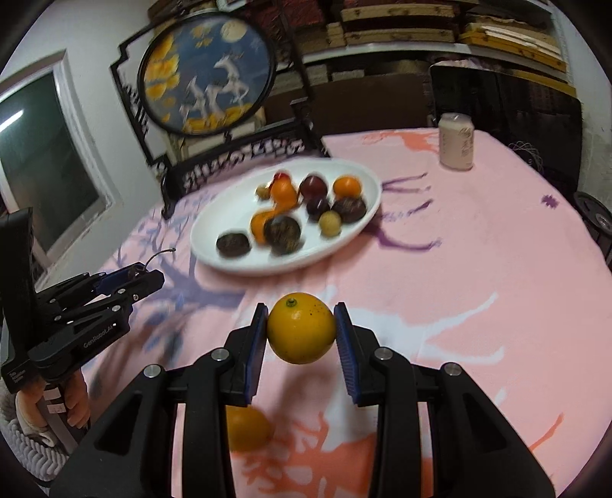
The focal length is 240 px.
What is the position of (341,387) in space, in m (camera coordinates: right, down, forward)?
(0.027, 0.095, 0.142)

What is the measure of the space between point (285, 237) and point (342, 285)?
7.2cm

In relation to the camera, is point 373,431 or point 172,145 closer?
point 373,431

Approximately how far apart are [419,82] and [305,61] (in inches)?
21.73

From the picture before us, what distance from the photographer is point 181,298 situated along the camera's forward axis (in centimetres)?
25.0

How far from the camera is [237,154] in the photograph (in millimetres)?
482

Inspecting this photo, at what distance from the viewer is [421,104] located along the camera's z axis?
2.727 ft

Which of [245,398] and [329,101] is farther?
[329,101]

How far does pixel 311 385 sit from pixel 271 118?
124.6cm

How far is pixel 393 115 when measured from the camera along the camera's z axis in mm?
918

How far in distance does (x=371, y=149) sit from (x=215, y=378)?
48.9 centimetres

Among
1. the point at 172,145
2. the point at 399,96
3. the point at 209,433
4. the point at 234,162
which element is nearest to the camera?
the point at 209,433

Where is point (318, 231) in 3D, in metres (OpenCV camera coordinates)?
(0.017, -0.021, 0.268)

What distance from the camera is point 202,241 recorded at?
11.29 inches

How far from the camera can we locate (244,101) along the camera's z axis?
41.2 cm

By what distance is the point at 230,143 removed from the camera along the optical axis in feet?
1.507

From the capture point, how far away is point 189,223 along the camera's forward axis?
39.7 cm

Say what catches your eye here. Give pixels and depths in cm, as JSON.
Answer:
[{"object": "yellow-orange citrus fruit", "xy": [300, 332], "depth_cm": 10.1}]
